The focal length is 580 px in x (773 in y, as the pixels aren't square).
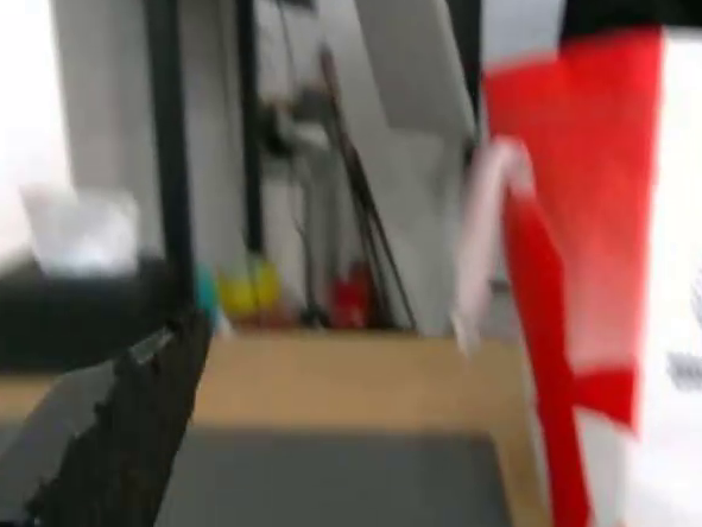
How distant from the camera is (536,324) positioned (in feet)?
1.221

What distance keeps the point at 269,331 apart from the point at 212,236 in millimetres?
286

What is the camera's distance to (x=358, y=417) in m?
0.631

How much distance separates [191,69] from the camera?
114.1cm

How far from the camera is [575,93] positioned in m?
0.331

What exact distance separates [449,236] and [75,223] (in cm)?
234.0

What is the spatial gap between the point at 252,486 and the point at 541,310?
0.977 feet

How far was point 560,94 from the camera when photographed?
342mm

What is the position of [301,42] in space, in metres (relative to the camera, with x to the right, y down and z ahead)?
(-0.214, -0.746, 2.727)

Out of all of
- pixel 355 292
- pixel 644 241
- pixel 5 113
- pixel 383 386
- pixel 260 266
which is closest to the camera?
pixel 644 241

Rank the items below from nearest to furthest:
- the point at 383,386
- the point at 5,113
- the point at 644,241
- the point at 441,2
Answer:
1. the point at 644,241
2. the point at 383,386
3. the point at 5,113
4. the point at 441,2

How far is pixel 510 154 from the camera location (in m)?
0.373

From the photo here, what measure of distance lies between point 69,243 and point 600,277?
2.116ft

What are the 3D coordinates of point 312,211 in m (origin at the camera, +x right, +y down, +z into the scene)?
(-0.132, -0.139, 2.194)

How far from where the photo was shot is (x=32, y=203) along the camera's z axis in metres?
0.736

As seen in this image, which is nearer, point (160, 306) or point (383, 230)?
point (160, 306)

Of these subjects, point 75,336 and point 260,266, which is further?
point 260,266

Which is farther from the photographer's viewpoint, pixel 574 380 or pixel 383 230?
pixel 383 230

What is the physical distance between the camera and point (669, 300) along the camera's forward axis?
0.296 m

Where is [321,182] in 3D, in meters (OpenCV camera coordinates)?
(-0.111, -0.243, 2.406)

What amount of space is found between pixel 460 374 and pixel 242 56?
924mm

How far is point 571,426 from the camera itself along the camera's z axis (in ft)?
1.122

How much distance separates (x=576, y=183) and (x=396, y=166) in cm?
260.3
